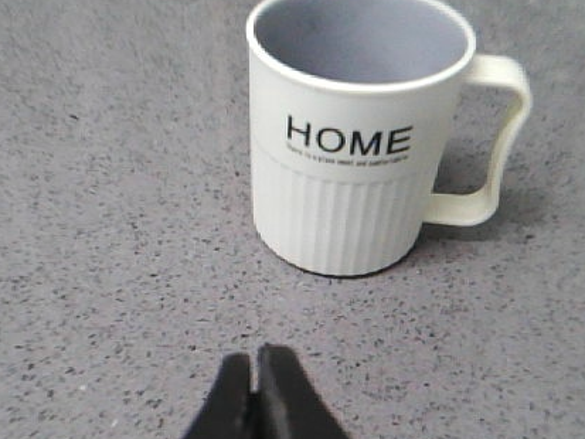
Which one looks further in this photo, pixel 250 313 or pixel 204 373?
pixel 250 313

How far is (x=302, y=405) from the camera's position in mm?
94

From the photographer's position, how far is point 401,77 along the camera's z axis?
11.51 inches

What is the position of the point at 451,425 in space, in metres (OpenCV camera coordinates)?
(0.053, 0.070, 0.238)

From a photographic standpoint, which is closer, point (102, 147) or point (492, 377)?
point (492, 377)

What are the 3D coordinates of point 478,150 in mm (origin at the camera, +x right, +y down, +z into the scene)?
(94, -35, 356)

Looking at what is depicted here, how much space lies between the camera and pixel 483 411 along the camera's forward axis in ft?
0.798

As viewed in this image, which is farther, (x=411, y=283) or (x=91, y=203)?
(x=91, y=203)

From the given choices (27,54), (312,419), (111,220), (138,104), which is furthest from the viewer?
(27,54)

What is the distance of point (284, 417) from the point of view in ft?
0.297

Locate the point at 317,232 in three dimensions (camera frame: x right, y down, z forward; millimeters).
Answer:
(10, 5, 269)

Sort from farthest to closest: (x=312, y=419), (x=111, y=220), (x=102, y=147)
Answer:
(x=102, y=147) → (x=111, y=220) → (x=312, y=419)

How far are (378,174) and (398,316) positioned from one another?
6.2cm

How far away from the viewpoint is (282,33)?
26.8 centimetres

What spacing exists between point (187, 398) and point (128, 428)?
0.072 ft

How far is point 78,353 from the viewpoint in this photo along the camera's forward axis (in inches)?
9.91

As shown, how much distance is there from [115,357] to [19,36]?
0.259 m

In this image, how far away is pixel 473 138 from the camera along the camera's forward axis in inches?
14.31

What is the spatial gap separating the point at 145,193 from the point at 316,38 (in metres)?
0.107

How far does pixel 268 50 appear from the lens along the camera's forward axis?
0.859 ft

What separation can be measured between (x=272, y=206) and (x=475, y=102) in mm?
169

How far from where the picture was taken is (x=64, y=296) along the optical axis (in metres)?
0.271

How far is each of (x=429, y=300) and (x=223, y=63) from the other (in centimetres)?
20.5
